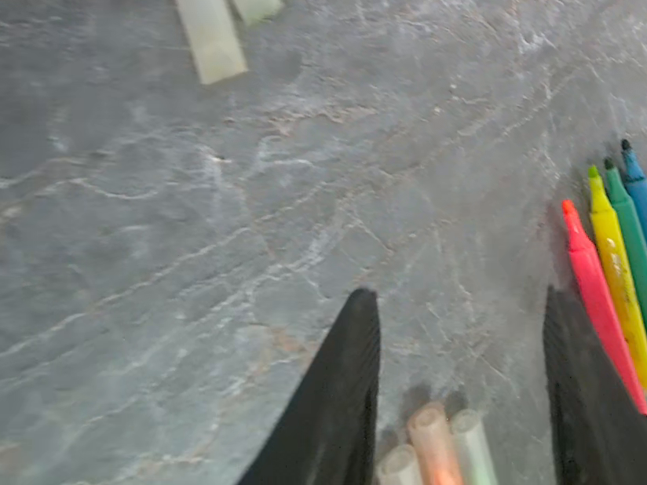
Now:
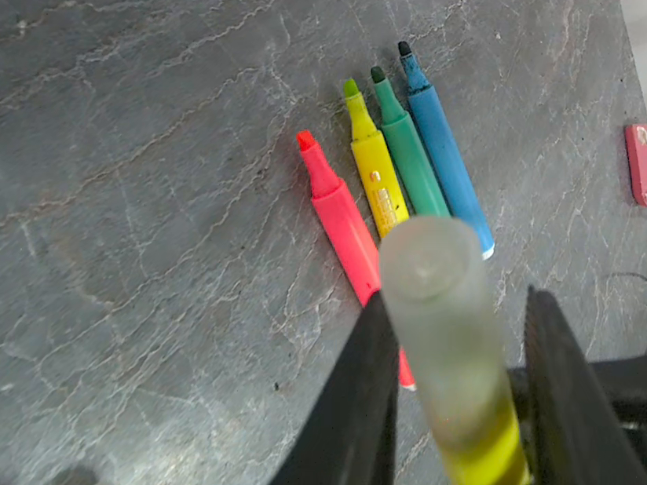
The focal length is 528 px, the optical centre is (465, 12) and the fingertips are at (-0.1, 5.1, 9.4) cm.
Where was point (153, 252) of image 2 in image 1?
[488, 266]
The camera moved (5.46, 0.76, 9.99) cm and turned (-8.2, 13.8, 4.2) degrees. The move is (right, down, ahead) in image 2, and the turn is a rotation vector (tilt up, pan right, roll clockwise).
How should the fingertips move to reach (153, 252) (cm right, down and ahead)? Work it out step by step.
Same point in image 1: (488, 266)
Lens distortion: small
Without the rotation = (488, 266) rotated by (8.2, -13.8, -4.2) degrees = (377, 183)
Parallax in x = 377 − 153 = 224 px
Pixels from centre = 377 − 465 = -88 px
Depth = (focal length × move right − pixels from centre × move ahead) / parallax = (528 × 5.46 − (-88) × 9.99) / 224 = (2882.88 − (-879.12)) / 224 = 3762 / 224 = 16.8 cm
Right of the camera ≈ -10.0 cm
Down from the camera ≈ 7.2 cm
Offset = (right, down, depth) − fingertips = (-10.0, 7.2, 16.8) − (-0.1, 5.1, 9.4) = (-9.9, 2.1, 7.4) cm
Between the fingers? no
